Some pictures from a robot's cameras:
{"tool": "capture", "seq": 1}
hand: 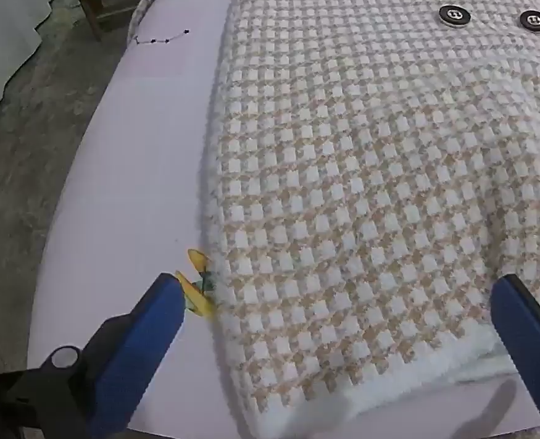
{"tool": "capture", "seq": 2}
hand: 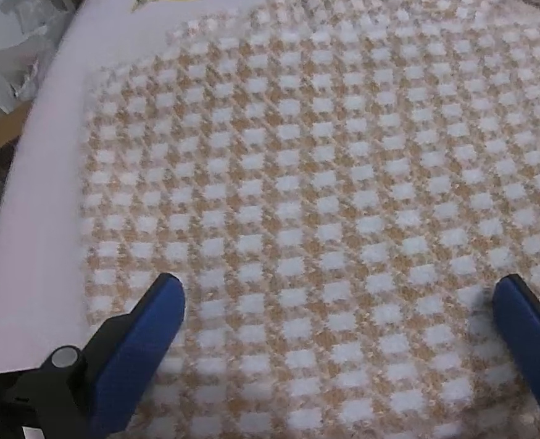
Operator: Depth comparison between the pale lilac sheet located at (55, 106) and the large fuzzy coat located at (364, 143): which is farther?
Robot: pale lilac sheet
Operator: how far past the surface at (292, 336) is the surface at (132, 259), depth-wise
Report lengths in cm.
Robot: 2.4
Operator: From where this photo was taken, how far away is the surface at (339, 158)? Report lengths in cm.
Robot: 14.0
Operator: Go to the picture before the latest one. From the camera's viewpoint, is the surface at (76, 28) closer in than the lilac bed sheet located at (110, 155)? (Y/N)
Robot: N
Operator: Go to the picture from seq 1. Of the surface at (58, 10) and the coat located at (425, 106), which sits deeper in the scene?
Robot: surface at (58, 10)
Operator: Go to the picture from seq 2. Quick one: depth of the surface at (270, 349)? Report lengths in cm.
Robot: 11.7
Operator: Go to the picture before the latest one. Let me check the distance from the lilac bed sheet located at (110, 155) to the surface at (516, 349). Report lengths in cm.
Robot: 26.1
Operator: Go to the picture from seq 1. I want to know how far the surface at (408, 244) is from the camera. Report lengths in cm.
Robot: 18.6
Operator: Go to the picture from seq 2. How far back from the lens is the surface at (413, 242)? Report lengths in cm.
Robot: 12.2
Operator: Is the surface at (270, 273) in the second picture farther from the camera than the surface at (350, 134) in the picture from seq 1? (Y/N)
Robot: N
